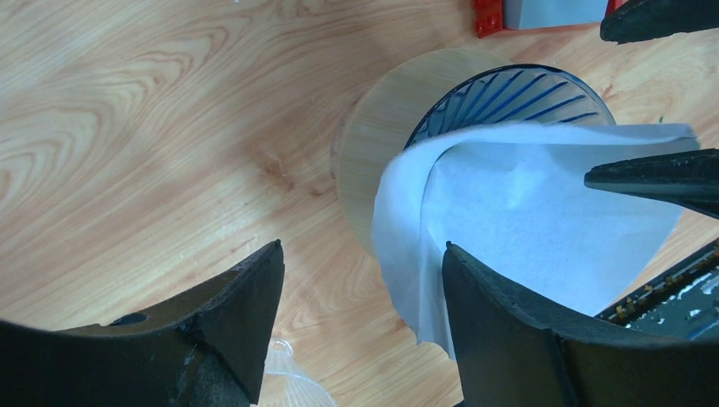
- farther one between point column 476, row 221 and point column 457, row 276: Point column 476, row 221
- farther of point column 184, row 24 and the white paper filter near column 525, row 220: Point column 184, row 24
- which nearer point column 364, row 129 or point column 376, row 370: Point column 364, row 129
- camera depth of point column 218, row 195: 26.7 centimetres
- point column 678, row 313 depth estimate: 39.7 centimetres
